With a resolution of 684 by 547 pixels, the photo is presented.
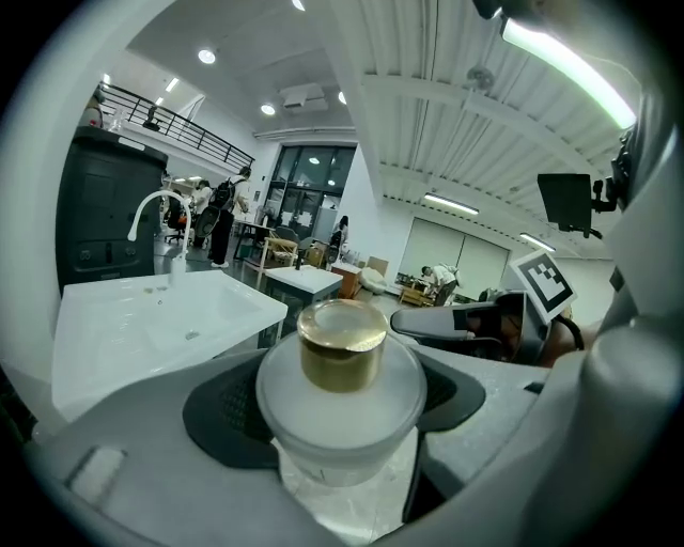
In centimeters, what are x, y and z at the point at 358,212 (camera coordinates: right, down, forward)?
(55.6, -178.8, 481.6)

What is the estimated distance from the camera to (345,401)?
6.5 centimetres

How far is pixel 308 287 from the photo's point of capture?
1029mm

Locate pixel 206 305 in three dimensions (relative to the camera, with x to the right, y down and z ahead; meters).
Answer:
(-0.603, 0.160, 0.599)

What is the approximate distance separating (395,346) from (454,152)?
9.573ft

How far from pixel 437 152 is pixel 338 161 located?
4.101 metres

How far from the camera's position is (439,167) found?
2281 millimetres

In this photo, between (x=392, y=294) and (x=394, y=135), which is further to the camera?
(x=392, y=294)

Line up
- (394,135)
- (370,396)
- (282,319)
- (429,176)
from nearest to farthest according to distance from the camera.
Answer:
(370,396) < (282,319) < (394,135) < (429,176)

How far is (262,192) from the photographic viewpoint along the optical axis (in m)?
5.671

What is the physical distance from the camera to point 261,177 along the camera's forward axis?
560.9 centimetres

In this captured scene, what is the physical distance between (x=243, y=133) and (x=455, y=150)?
7066 mm

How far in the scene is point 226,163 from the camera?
4495mm

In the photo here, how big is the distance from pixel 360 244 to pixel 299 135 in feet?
15.837

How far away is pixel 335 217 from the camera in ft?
17.585

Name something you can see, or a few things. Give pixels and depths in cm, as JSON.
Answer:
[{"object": "bottle", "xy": [342, 364], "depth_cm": 6.6}]

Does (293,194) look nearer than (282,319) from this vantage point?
No

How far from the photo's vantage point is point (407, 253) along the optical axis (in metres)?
4.671
